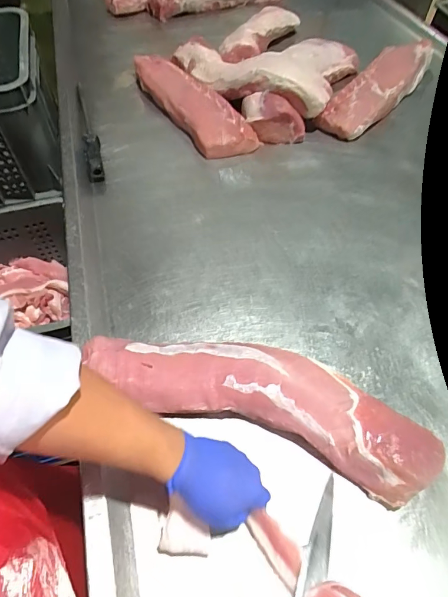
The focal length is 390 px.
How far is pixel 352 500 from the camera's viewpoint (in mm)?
477

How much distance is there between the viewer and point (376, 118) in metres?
0.950

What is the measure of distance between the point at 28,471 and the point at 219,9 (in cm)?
154.8

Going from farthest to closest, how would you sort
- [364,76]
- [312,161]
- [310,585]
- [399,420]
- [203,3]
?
[203,3] > [364,76] > [312,161] > [399,420] > [310,585]

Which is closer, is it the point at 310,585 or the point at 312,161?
the point at 310,585

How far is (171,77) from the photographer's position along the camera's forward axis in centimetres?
102.2

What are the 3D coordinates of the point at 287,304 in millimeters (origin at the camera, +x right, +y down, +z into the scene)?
(105, 10, 645)

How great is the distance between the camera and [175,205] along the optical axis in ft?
2.787

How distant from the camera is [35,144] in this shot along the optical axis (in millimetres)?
799

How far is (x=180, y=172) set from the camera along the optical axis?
0.875 meters

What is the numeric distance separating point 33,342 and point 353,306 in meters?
0.484

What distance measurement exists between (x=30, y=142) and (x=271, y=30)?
0.852 metres

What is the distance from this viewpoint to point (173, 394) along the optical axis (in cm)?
50.8

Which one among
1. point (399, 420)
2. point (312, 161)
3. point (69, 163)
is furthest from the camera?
point (312, 161)

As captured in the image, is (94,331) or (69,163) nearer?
(94,331)

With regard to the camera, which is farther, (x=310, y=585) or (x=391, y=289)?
(x=391, y=289)

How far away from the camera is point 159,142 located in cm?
88.3

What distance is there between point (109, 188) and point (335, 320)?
0.530 meters

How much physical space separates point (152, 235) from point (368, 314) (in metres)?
0.405

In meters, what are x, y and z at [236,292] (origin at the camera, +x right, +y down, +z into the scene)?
(0.021, -0.009, 0.655)

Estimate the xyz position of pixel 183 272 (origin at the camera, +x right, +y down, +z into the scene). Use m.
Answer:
(-0.070, -0.044, 0.678)

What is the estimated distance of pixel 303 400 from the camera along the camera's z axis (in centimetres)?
49.5

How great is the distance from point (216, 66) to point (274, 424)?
3.062ft
